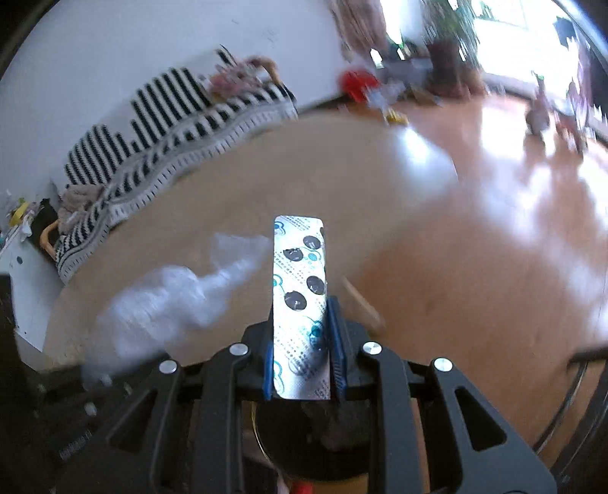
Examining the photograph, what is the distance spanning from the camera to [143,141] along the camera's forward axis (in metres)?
1.129

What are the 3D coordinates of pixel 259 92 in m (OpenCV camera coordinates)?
(-0.231, -0.801, 0.977)

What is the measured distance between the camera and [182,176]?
0.956 metres

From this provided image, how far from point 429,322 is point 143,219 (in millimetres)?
816

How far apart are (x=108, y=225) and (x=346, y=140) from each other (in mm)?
1137

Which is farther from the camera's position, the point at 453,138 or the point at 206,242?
the point at 453,138

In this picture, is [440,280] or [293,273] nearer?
[293,273]

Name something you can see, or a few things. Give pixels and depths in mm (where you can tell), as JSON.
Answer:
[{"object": "glossy wood floor", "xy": [532, 182]}, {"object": "black-and-white striped sofa", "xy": [160, 125], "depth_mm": 1145}, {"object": "silver blister pack", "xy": [300, 300], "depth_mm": 115}, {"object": "table", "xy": [418, 285], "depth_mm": 664}, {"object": "plastic bag", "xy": [171, 300]}]

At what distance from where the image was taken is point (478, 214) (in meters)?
0.740

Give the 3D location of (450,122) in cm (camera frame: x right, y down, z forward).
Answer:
(104.9, -91.3, 125.9)

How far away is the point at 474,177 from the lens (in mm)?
865

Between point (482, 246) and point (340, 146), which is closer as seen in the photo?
point (340, 146)

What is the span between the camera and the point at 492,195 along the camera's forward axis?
769 millimetres

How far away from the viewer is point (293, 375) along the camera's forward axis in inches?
3.73

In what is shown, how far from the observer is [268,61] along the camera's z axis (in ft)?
3.044

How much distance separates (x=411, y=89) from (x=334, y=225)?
2.128 meters

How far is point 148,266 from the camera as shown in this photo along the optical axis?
327mm

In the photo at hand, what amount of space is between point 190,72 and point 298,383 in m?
1.787
